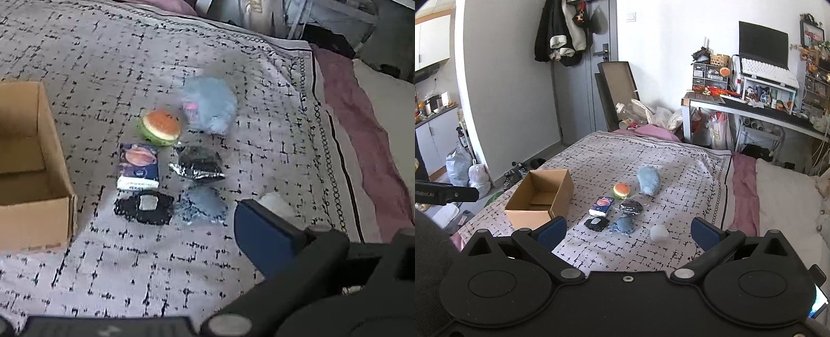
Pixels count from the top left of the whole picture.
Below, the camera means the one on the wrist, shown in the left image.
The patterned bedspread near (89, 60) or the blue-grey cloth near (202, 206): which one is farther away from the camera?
patterned bedspread
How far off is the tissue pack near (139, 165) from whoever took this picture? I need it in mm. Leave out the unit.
535
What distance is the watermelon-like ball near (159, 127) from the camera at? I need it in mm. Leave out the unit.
594
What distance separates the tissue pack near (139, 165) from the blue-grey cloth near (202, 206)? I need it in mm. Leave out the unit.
96
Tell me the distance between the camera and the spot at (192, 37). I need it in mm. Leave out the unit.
878
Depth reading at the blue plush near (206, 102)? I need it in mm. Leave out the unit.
618
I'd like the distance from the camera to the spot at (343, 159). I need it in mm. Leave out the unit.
726
